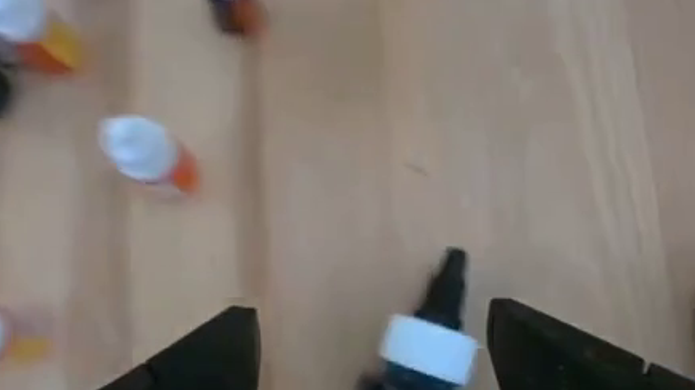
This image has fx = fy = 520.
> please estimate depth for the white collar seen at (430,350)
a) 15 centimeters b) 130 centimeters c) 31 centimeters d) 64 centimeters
a
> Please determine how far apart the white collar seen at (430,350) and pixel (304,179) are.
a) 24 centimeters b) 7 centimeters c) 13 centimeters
b
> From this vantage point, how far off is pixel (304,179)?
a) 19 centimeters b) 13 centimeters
a
